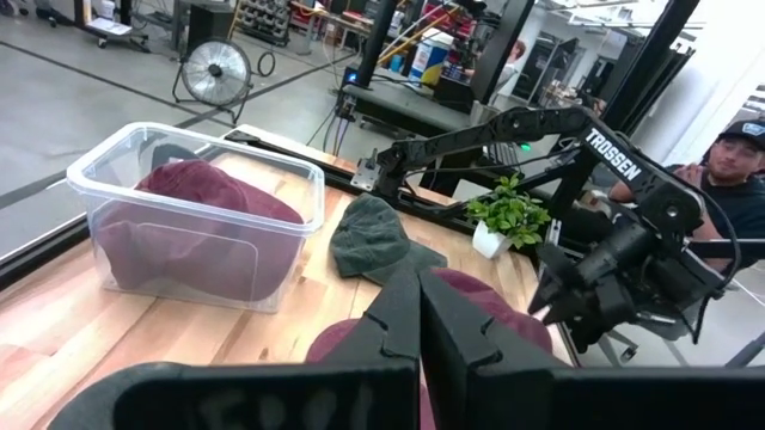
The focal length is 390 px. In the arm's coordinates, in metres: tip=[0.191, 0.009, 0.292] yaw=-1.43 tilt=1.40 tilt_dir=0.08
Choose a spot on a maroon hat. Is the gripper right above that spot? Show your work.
Maroon hat: at (230, 258)
Where the gripper would land: below the picture
Offset right in the picture ≈ -0.118 m
Offset up in the picture ≈ 0.263 m
Picture right, in the arm's axes = (cos(yaw), sin(yaw)) = (cos(-1.43), sin(-1.43)) = (0.140, -0.990)
Picture up, in the arm's axes = (-sin(yaw), cos(yaw)) = (0.990, 0.140)
Move = offset right × picture right + offset up × picture up = -0.118 × (0.140, -0.990) + 0.263 × (0.990, 0.140) = (0.244, 0.154) m
Goal = tip + move = (0.191, 0.009) + (0.244, 0.154) = (0.435, 0.163) m
Length of the move = √(0.244² + 0.154²) = 0.289 m
Lined up (within 0.02 m)? 0.289 ≥ 0.02, so no
